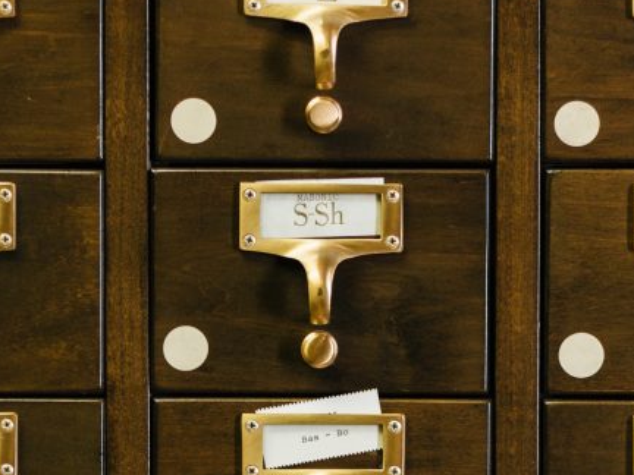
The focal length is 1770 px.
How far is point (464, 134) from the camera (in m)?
0.797
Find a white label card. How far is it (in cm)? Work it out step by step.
Location: (320, 436)
Endpoints: (261, 449), (379, 414)
Size in pixels = sqrt((379 - 261)^2 + (449 - 414)^2) = 123 px
Actual size: about 5.6 cm
Depth = focal length * actual size / size in pixels = 1770 * 5.6 / 123 = 80.6 cm
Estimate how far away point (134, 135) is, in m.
0.797
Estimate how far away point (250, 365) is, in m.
0.801
